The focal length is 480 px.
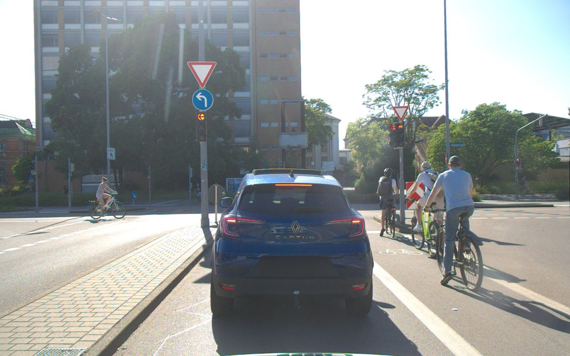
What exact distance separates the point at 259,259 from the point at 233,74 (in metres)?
52.3

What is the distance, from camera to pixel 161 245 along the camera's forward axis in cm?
994

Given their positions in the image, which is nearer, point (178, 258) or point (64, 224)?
point (178, 258)

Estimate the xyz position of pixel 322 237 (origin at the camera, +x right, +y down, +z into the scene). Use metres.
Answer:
(0.33, 0.61, 4.89)

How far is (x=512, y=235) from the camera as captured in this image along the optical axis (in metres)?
12.6

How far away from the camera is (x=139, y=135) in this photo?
161 ft

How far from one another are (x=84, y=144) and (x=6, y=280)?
4854 cm

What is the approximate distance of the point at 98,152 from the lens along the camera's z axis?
51254 mm

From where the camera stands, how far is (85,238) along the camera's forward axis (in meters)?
12.7

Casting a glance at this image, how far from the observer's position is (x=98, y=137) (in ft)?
159

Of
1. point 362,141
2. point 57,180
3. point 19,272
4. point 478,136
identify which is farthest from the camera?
point 362,141

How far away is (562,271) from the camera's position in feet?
26.0

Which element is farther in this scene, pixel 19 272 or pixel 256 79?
pixel 256 79

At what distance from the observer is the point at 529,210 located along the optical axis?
810 inches

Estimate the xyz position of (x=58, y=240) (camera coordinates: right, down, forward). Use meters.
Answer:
(-6.11, 1.65, 12.64)

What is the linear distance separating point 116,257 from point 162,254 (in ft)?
4.01

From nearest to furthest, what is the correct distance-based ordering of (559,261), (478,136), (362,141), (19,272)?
(19,272) < (559,261) < (478,136) < (362,141)

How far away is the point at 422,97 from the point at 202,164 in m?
31.2

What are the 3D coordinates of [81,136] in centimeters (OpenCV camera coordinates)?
(-2404, -428, 5540)

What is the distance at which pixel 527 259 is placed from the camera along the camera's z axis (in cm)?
907

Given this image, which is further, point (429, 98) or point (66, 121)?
point (429, 98)

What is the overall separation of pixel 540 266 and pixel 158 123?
46.8 m

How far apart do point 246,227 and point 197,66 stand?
977cm
